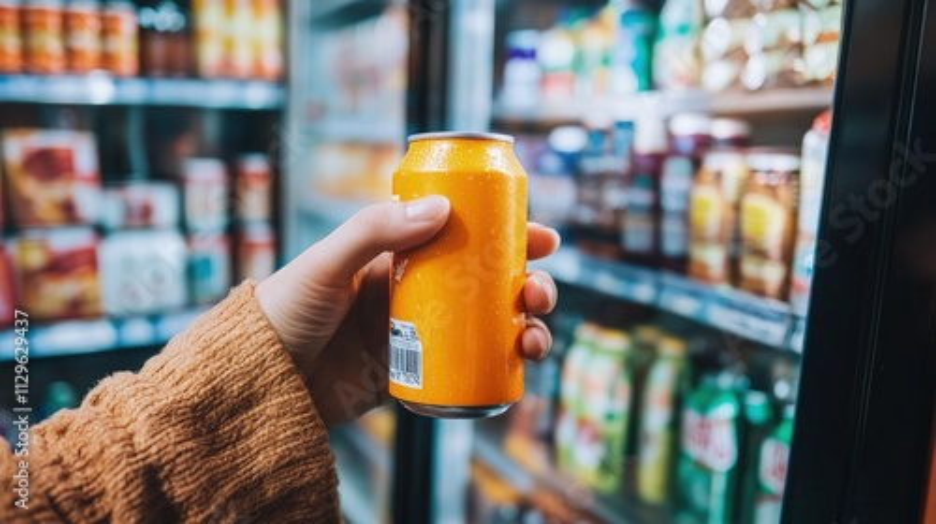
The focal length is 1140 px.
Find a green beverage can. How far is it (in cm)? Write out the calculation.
Location: (661, 420)
Edge pixels: (650, 502), (671, 335)
Span in pixels = sqrt((671 - 650)**2 + (502 - 335)**2) = 168 px
Physical span ~ 13.2 cm
Distance = focal length * physical span / span in pixels = 1140 * 13.2 / 168 = 89.6 cm
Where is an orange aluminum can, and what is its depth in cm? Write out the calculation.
Location: (461, 279)
Edge pixels: (453, 414), (468, 133)
Span in pixels = sqrt((468 - 453)**2 + (414 - 133)**2) = 281 px
Physical span ~ 14.3 cm
Distance = focal length * physical span / span in pixels = 1140 * 14.3 / 281 = 58.0 cm
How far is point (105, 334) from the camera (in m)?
1.002
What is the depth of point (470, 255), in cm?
57.0
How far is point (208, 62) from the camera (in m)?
1.068
